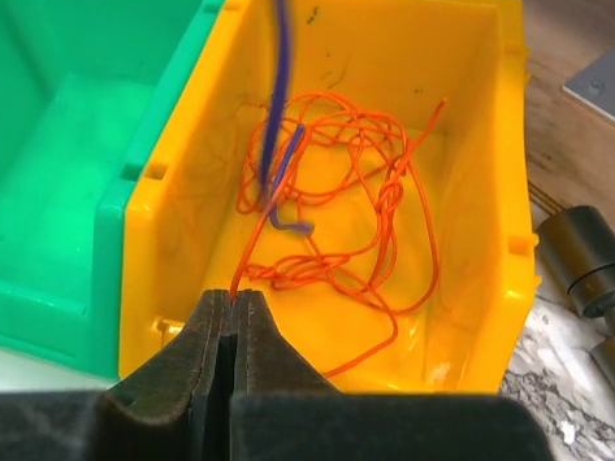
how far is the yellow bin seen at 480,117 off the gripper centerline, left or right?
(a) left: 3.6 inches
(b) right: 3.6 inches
b
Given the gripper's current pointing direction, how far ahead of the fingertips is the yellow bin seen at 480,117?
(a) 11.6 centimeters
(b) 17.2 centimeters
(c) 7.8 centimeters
c
